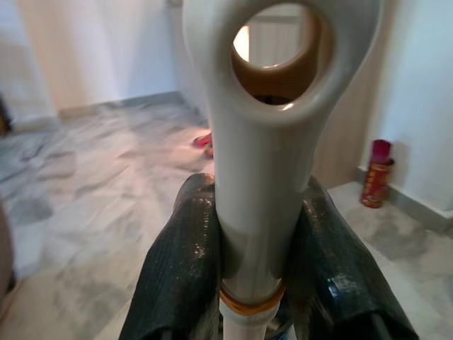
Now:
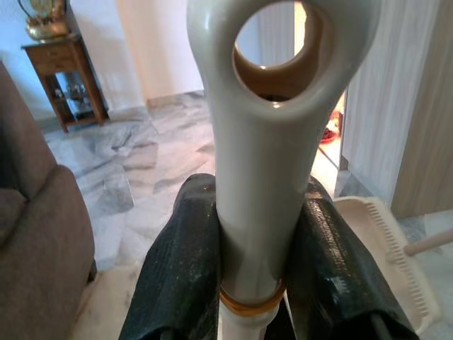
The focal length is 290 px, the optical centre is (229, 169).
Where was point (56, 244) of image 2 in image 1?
out of view
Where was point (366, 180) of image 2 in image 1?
hidden
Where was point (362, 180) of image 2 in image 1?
hidden
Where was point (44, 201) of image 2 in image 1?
out of view
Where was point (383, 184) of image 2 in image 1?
hidden
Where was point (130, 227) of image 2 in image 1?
[52, 233]
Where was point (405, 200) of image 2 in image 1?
hidden
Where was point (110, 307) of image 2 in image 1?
[36, 308]
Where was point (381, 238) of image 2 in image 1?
hidden
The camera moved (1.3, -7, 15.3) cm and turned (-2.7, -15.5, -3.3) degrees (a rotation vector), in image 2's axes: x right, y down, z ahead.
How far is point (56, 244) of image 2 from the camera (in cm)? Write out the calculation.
Match in image 1: out of view, so can't triangulate
Depth by eye ~ 77.1 cm
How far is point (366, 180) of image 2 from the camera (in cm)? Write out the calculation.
Match in image 1: hidden, so can't triangulate
Depth by eye ~ 119.4 cm
